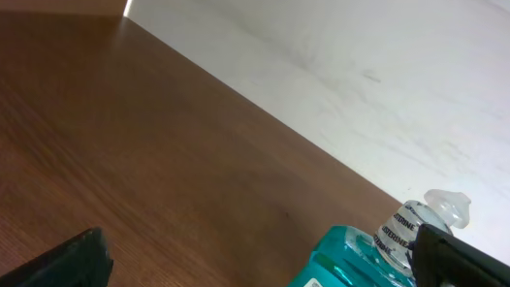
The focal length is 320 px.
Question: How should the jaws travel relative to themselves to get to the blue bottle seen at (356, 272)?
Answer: Right: 5.7cm, down: 8.8cm and forward: 6.2cm.

